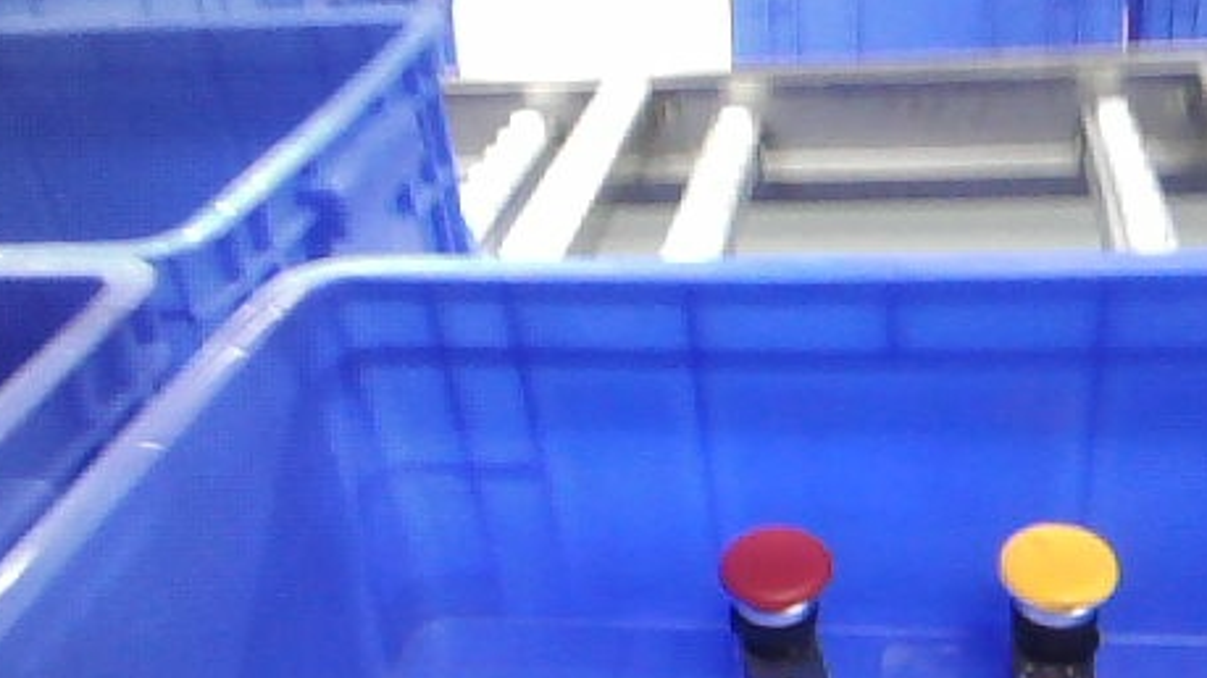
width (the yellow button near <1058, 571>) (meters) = 0.035
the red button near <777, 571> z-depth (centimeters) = 39.7
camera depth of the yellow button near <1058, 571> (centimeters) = 38.8
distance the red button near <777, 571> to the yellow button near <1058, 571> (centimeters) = 8.5
